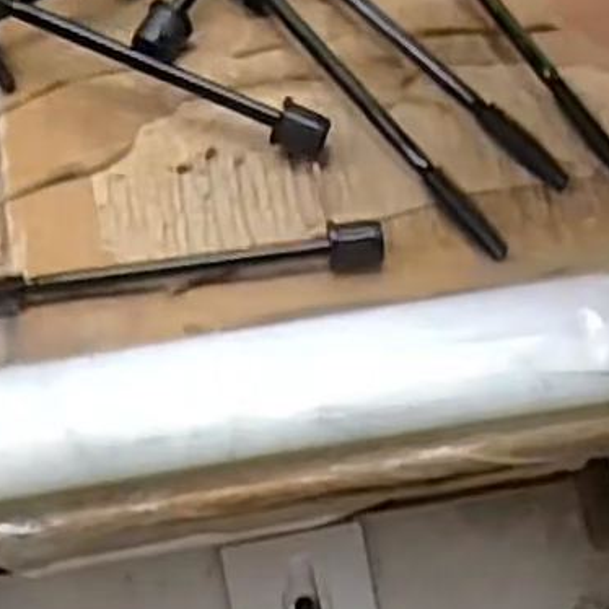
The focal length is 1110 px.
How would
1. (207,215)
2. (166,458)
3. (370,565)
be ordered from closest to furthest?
(166,458), (207,215), (370,565)

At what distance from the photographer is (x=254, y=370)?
213mm

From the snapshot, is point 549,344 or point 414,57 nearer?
point 549,344

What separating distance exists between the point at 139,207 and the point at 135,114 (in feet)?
0.084

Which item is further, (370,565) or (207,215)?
(370,565)

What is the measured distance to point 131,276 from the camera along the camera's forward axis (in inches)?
9.50

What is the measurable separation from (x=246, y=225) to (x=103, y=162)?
1.42 inches

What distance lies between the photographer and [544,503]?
301 mm

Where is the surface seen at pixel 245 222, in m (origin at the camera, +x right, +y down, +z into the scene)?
(-0.013, -0.018, 0.250)

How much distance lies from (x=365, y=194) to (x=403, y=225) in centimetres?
1.2

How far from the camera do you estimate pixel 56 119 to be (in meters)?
0.262

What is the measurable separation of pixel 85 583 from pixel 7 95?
0.399ft

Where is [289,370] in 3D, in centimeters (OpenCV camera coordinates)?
(-0.3, 1.3, 21.3)

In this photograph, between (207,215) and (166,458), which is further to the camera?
(207,215)

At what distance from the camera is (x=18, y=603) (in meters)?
0.281

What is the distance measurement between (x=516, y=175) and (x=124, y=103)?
0.092 metres

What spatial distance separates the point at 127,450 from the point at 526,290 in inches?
3.34

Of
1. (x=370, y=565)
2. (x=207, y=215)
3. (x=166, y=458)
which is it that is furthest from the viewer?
(x=370, y=565)

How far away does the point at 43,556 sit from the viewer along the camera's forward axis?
0.702 ft

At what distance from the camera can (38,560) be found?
21.4 centimetres

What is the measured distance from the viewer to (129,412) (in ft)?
0.684

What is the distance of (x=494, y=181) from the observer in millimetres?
255

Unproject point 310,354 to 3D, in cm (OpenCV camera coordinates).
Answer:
(0.1, 1.0, 21.5)
